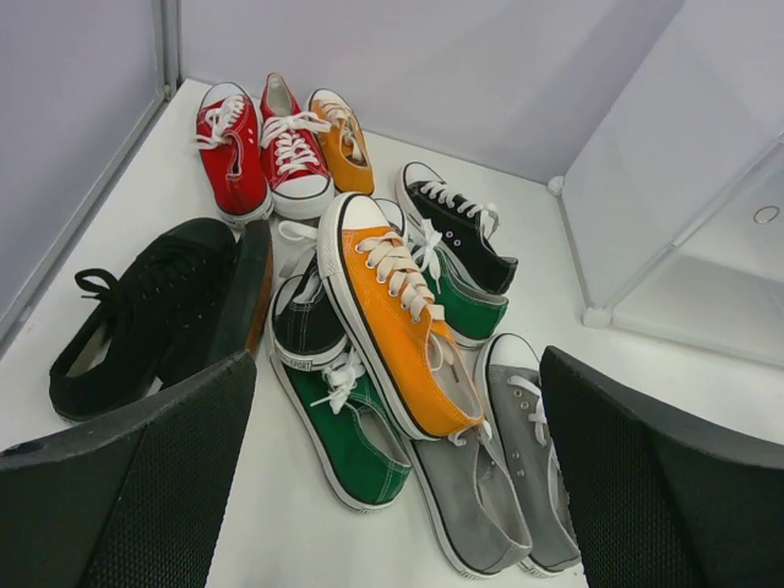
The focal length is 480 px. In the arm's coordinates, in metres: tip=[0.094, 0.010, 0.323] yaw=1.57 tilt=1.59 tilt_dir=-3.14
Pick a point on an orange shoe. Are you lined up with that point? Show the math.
Orange shoe: at (390, 315)
Where the gripper would land if it went straight down: (272, 567)
Gap right in the image ~ 0.059 m
Gap up in the image ~ 0.183 m
Image right, in the arm's axes = (cos(yaw), sin(yaw)) = (cos(1.57), sin(1.57)) = (0.001, 1.000)
Image up, in the arm's axes = (-sin(yaw), cos(yaw)) = (-1.000, 0.001)
Move = gap right * image right + gap up * image up = 0.059 * (0.001, 1.000) + 0.183 * (-1.000, 0.001) = (-0.183, 0.059) m
New position = tip + move = (0.094, 0.010) + (-0.183, 0.059) = (-0.089, 0.069) m
Distance to move = sqrt((-0.183)**2 + 0.059**2) = 0.192 m
Lined up (within 0.02 m)? 0.192 >= 0.02, so no
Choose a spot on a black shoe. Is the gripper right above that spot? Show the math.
Black shoe: at (173, 281)
Where the gripper would land if it went straight down: (272, 567)
Gap right in the image ~ -0.135 m
Gap up in the image ~ 0.218 m
Image right, in the arm's axes = (cos(yaw), sin(yaw)) = (cos(1.57), sin(1.57)) = (0.001, 1.000)
Image up, in the arm's axes = (-sin(yaw), cos(yaw)) = (-1.000, 0.001)
Move = gap right * image right + gap up * image up = -0.135 * (0.001, 1.000) + 0.218 * (-1.000, 0.001) = (-0.218, -0.135) m
New position = tip + move = (0.094, 0.010) + (-0.218, -0.135) = (-0.124, -0.125) m
Distance to move = sqrt((-0.218)**2 + (-0.135)**2) = 0.256 m
Lined up (within 0.02 m)? 0.256 >= 0.02, so no
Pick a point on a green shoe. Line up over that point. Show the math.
Green shoe: at (365, 464)
Where the gripper would land if it went straight down: (272, 567)
Gap right in the image ~ 0.059 m
Gap up in the image ~ 0.071 m
Image right, in the arm's axes = (cos(yaw), sin(yaw)) = (cos(1.57), sin(1.57)) = (0.001, 1.000)
Image up, in the arm's axes = (-sin(yaw), cos(yaw)) = (-1.000, 0.001)
Move = gap right * image right + gap up * image up = 0.059 * (0.001, 1.000) + 0.071 * (-1.000, 0.001) = (-0.071, 0.059) m
New position = tip + move = (0.094, 0.010) + (-0.071, 0.059) = (0.023, 0.069) m
Distance to move = sqrt((-0.071)**2 + 0.059**2) = 0.092 m
Already lined up (within 0.02 m)? 0.092 >= 0.02, so no
